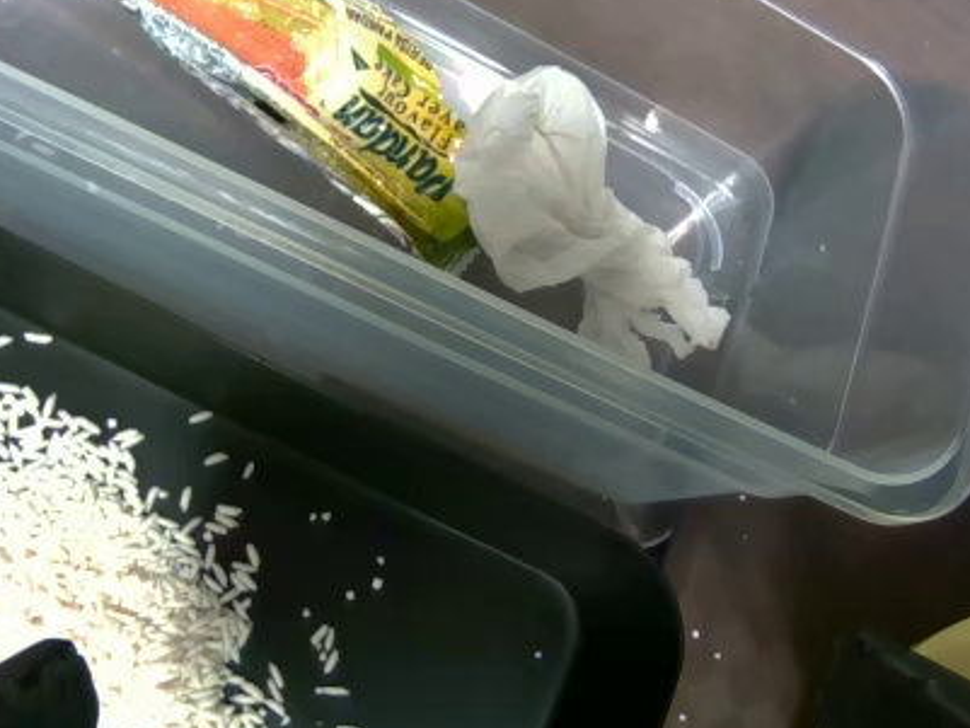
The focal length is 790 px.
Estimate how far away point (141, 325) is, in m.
0.190
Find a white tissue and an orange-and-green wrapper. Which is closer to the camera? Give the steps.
White tissue: pixel (579, 206), depth ≈ 19.4 cm
Orange-and-green wrapper: pixel (325, 73), depth ≈ 22.5 cm
Depths: 19.4 < 22.5
Answer: white tissue
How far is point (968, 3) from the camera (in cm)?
17.3
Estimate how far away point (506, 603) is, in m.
0.217
